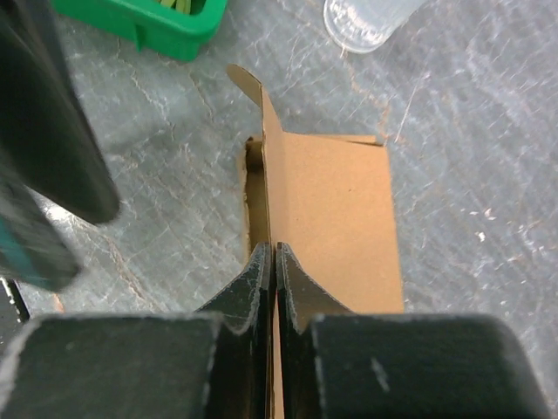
A string stretched from pixel (59, 188) to pixel (354, 246) would measure 16.2 cm.
The distance from the camera to pixel (128, 59) comes out to 24.9 cm.
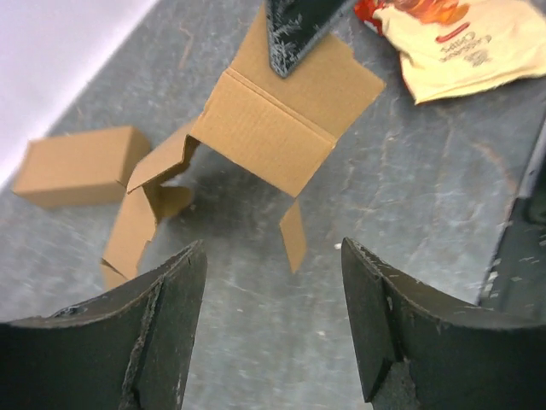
A string stretched from pixel (272, 215) to pixel (182, 254) would measure 30.0 cm.
The distance from the camera to pixel (431, 110) comes out to 43.3 cm.
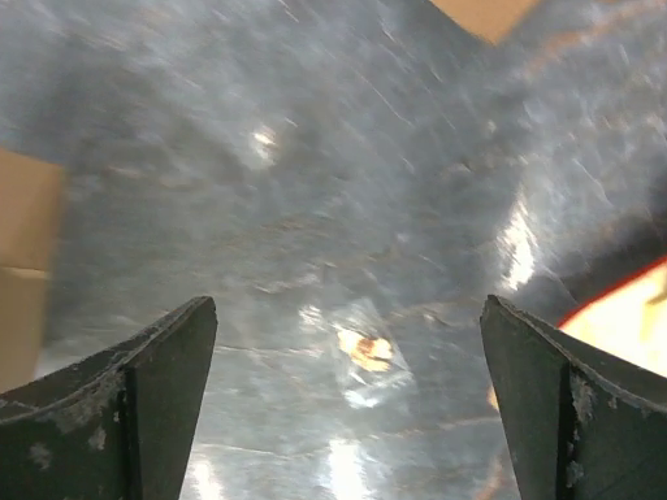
A string stretched from pixel (195, 114) to pixel (94, 46) would measure 6.3 cm.
The distance from the camera to pixel (195, 114) comes out to 26.1 cm.
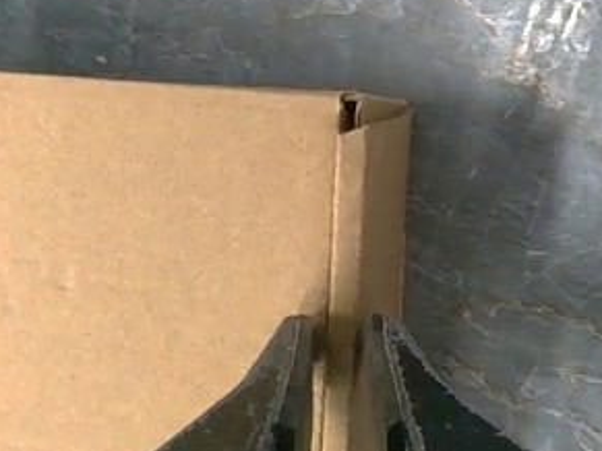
A string stretched from pixel (524, 201) to pixel (162, 243) would measure 7.6 cm.
The distance from the camera to pixel (162, 243) comes out to 15.6 cm.
